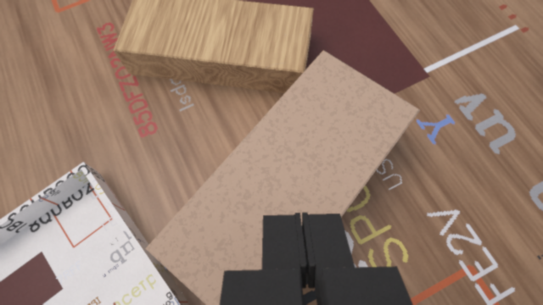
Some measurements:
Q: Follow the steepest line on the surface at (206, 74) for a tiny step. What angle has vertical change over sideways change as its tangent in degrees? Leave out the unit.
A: 90
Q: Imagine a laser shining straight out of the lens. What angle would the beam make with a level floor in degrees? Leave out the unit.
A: 68
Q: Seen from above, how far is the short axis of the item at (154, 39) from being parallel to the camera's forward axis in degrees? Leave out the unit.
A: 9
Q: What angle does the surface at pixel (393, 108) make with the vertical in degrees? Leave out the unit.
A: 90
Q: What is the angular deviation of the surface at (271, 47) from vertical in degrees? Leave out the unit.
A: 90
